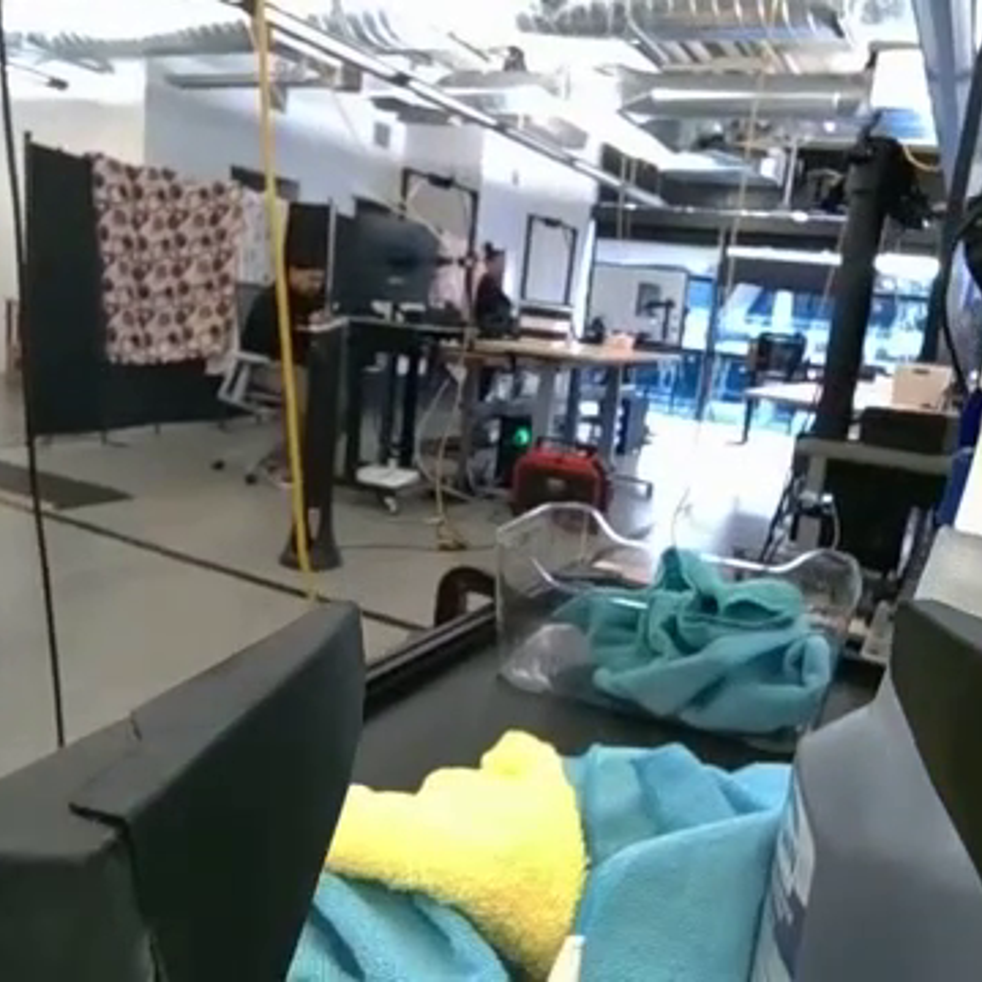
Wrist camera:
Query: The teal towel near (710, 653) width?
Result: Best guess: 10.8 cm.
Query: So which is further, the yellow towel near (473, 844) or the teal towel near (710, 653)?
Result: The teal towel is farther.
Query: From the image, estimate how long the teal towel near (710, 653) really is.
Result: About 18.9 cm.
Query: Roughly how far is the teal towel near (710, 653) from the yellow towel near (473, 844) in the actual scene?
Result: approx 31.3 cm
